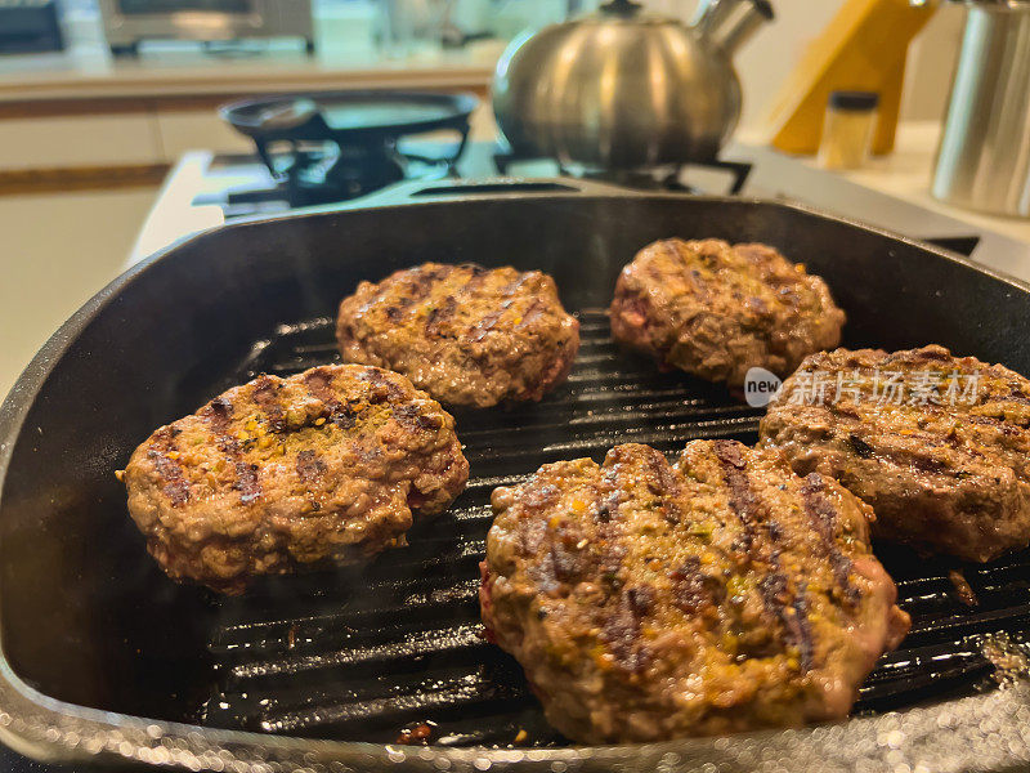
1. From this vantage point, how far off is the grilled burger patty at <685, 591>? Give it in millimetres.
~248 mm
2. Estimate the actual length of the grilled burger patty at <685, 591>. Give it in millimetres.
~100 mm
